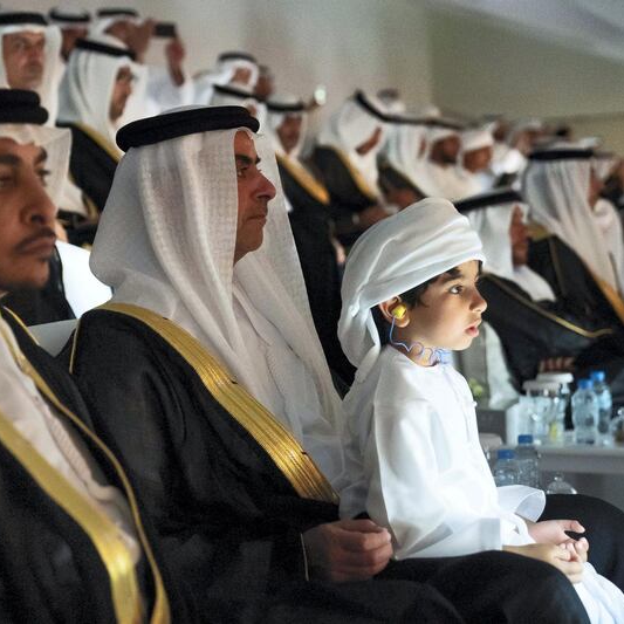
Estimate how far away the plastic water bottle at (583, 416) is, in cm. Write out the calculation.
Endpoints: (585, 378), (585, 444)
Real size ≈ 22.4 cm
Size in the image = 444 - 378 = 66 px
Focal length ≈ 1190 px
Depth = focal length * real size / size in the image = 1190 * 22.4 / 66 = 403.9 cm
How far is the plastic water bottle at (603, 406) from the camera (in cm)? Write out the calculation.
Endpoints: (598, 371), (607, 433)
Real size ≈ 21.8 cm
Size in the image = sqrt((607 - 598)^2 + (433 - 371)^2) = 63 px
Depth = focal length * real size / size in the image = 1190 * 21.8 / 63 = 411.8 cm
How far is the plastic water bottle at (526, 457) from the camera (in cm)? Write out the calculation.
Endpoints: (525, 434), (530, 487)
Real size ≈ 14.9 cm
Size in the image = sqrt((530 - 525)^2 + (487 - 434)^2) = 53 px
Depth = focal length * real size / size in the image = 1190 * 14.9 / 53 = 334.5 cm
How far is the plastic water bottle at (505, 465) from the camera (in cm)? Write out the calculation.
Endpoints: (505, 448), (505, 485)
Real size ≈ 10.3 cm
Size in the image = 485 - 448 = 37 px
Depth = focal length * real size / size in the image = 1190 * 10.3 / 37 = 331.3 cm
